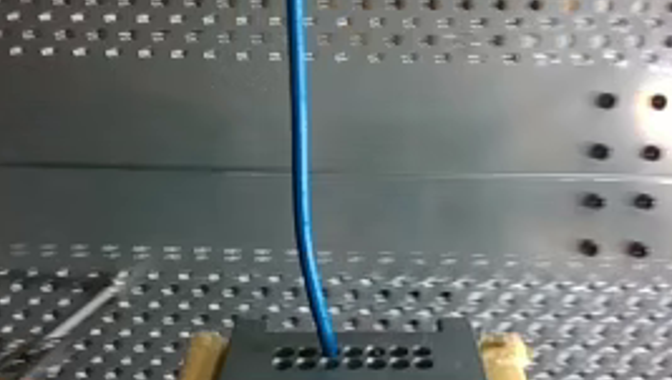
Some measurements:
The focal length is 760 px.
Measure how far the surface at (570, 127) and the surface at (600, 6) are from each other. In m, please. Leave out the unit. 0.071
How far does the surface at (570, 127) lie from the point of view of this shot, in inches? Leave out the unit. 18.2
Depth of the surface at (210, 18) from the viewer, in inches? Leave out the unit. 18.4
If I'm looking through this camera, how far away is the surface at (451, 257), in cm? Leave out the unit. 47.9
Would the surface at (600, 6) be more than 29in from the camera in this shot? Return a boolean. False
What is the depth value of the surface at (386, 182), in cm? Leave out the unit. 47.4
